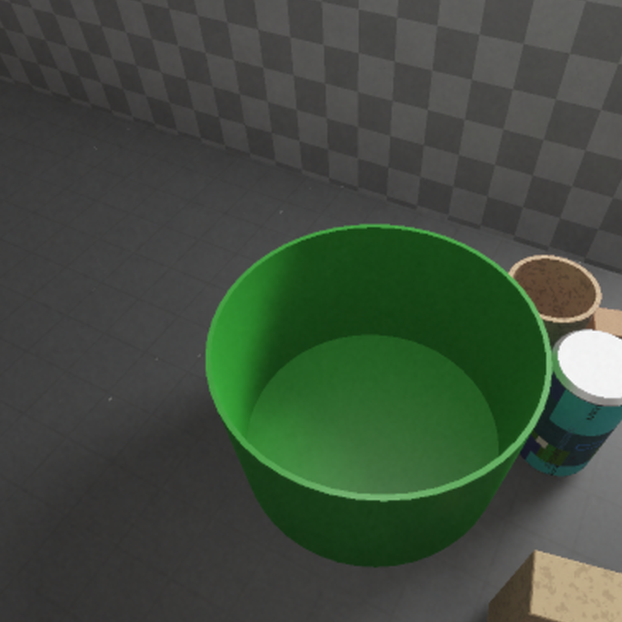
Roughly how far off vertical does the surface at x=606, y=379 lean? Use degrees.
90 degrees

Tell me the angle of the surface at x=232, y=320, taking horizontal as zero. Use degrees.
89 degrees

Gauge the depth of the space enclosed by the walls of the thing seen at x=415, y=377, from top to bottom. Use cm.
13.7 centimeters

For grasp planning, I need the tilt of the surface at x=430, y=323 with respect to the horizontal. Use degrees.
89 degrees

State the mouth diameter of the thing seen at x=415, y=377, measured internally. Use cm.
22.7 centimeters

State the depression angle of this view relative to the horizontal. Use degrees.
49 degrees

